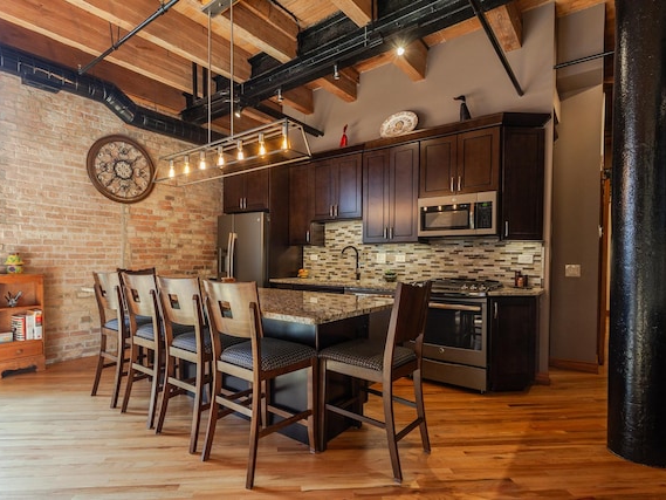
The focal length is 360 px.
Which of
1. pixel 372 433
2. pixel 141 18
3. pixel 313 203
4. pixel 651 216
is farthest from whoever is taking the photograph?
pixel 313 203

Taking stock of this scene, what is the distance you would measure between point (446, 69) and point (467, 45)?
0.29m

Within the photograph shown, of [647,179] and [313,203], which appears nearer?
[647,179]

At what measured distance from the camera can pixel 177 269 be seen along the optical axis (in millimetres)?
5008

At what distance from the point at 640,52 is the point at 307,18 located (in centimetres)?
262

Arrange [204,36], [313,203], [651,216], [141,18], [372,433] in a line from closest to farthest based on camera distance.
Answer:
1. [651,216]
2. [372,433]
3. [141,18]
4. [204,36]
5. [313,203]

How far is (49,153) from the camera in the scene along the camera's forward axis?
12.8 ft

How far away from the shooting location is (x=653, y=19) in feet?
6.64

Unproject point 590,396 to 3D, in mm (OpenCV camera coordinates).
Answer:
(2173, 1234, 3070)

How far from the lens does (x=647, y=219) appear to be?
6.63ft

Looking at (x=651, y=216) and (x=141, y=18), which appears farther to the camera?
(x=141, y=18)

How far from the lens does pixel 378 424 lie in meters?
1.93

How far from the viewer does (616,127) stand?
2188 millimetres

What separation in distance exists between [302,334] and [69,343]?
3.28m

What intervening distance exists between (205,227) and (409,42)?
3.73m

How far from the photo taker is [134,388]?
3.22m

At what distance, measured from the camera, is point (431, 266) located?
4.10m

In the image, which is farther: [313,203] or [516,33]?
[313,203]

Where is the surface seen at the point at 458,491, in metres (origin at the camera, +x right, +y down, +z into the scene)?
(0.63, 1.21, 1.83)

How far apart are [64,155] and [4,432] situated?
2875 mm

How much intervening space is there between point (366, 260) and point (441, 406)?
208cm

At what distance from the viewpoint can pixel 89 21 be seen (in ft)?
10.9

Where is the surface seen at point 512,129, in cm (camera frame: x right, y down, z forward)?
(164, -110, 333)
